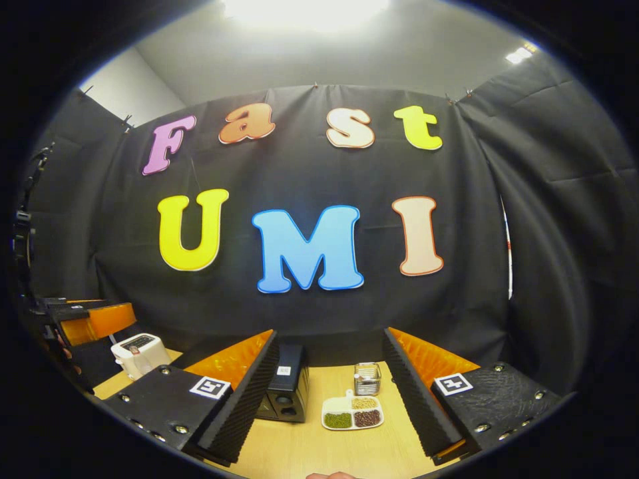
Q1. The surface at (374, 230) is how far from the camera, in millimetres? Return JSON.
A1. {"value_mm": 729}

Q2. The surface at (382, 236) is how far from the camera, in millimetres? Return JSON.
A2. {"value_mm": 731}

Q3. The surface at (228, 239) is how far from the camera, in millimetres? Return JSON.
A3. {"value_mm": 702}

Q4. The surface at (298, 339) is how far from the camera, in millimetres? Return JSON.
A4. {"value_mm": 709}

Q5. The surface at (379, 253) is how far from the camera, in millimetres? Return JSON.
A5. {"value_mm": 728}

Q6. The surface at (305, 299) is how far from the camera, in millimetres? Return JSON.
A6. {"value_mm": 714}

